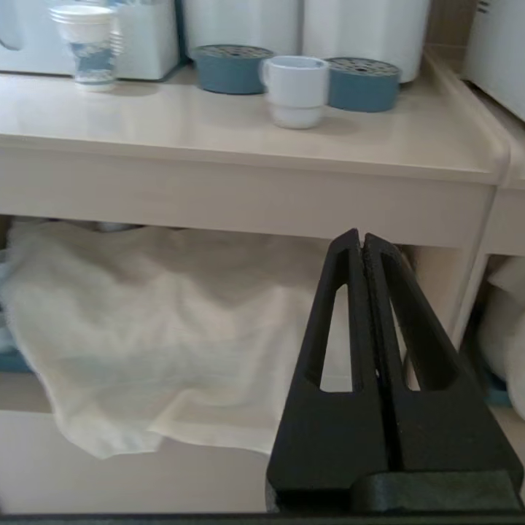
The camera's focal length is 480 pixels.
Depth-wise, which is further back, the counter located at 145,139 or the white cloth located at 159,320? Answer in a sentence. Ranking the counter located at 145,139 and the white cloth located at 159,320 by depth, the farther comes out as the white cloth.
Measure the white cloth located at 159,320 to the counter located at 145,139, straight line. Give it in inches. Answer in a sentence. In the real scene, the white cloth located at 159,320 and the counter located at 145,139 are separated by 14.0 inches, point to point.
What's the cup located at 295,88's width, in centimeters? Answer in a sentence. The cup located at 295,88 is approximately 7.5 centimeters in width.
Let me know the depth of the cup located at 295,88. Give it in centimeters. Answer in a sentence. In this image, the depth of the cup located at 295,88 is roughly 56.0 centimeters.
